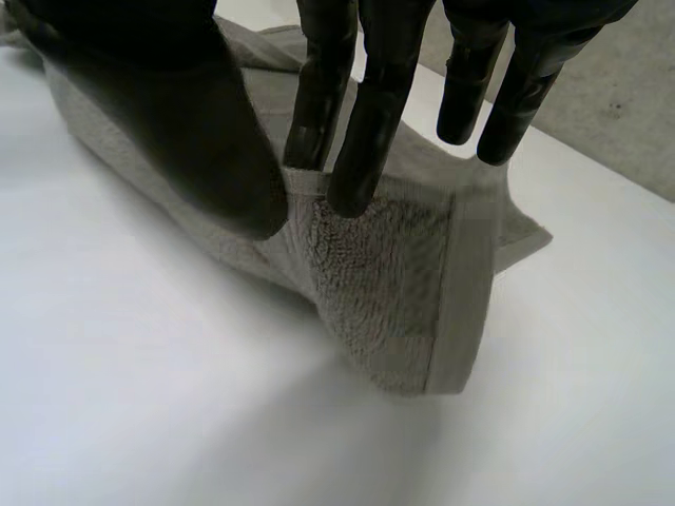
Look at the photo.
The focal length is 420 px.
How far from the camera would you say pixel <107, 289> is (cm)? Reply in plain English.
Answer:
Pixel <107, 289> is at a depth of 35 centimeters.
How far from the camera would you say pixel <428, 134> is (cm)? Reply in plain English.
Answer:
Pixel <428, 134> is at a depth of 59 centimeters.
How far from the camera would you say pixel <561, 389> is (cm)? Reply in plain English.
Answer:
Pixel <561, 389> is at a depth of 37 centimeters.
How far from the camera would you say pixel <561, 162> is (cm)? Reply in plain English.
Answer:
Pixel <561, 162> is at a depth of 60 centimeters.
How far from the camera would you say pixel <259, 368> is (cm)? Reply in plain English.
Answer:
Pixel <259, 368> is at a depth of 33 centimeters.
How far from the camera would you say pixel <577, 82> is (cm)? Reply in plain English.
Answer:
Pixel <577, 82> is at a depth of 60 centimeters.
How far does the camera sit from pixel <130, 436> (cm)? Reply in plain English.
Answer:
The distance between the camera and pixel <130, 436> comes out to 29 centimeters.
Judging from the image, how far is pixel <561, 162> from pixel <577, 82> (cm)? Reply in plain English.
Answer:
As the crow flies, pixel <561, 162> to pixel <577, 82> is 12 centimeters.
